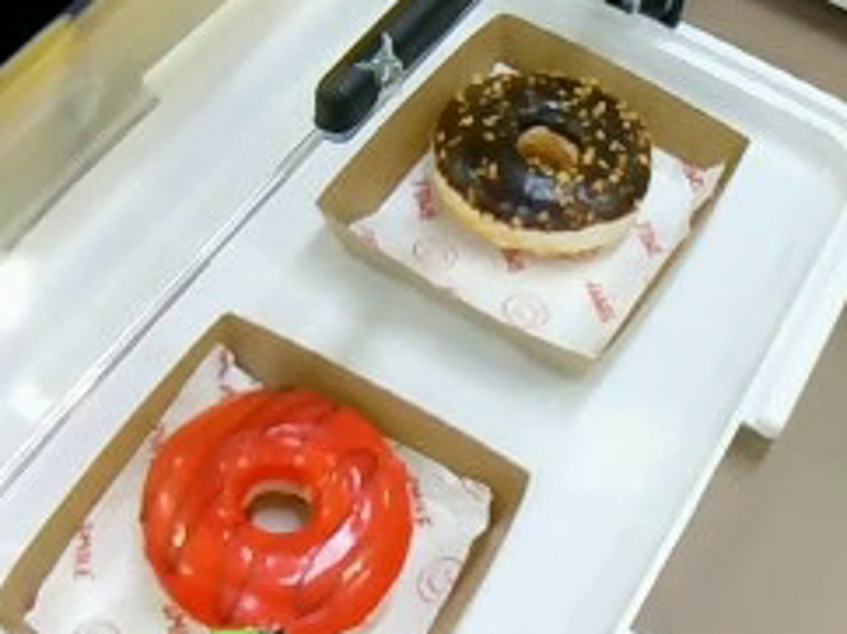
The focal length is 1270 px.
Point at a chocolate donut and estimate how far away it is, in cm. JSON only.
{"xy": [540, 159], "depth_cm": 52.4}
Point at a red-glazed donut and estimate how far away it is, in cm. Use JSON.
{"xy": [316, 579], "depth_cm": 39.3}
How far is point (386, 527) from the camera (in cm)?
41.3
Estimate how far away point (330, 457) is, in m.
0.415
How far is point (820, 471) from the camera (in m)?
0.490
